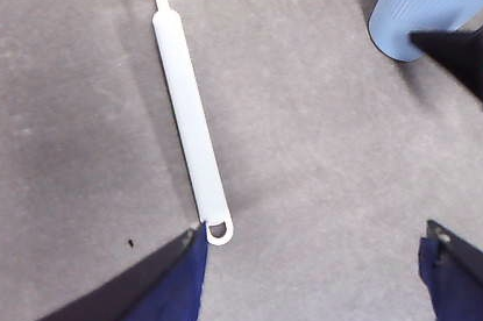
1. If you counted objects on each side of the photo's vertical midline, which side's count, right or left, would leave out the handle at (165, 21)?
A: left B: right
B
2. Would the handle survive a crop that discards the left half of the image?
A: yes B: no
B
